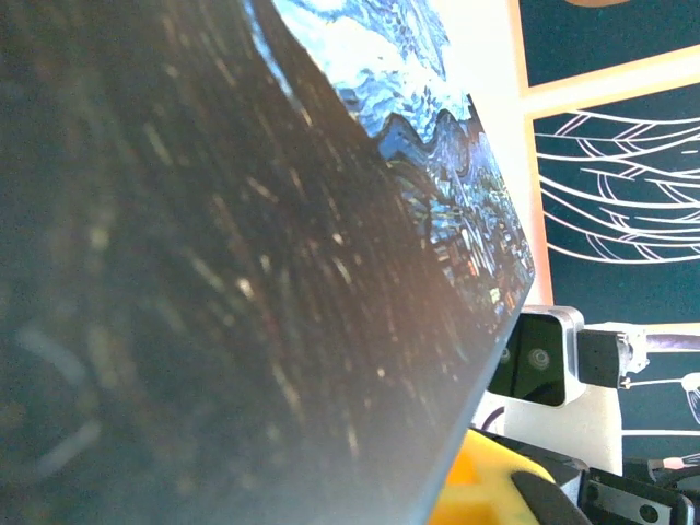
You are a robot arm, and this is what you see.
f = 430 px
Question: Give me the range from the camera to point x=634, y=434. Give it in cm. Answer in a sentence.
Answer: That's 63.9cm.

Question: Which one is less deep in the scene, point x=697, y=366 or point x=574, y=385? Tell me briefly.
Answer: Point x=574, y=385, I think.

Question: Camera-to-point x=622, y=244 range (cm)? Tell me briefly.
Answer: Maybe 58.3cm.

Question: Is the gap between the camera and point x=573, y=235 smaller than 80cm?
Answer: yes

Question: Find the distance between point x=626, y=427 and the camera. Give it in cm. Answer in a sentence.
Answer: It's about 64.1cm away.

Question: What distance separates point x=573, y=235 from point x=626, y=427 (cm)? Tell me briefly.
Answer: About 30.3cm, straight-line.

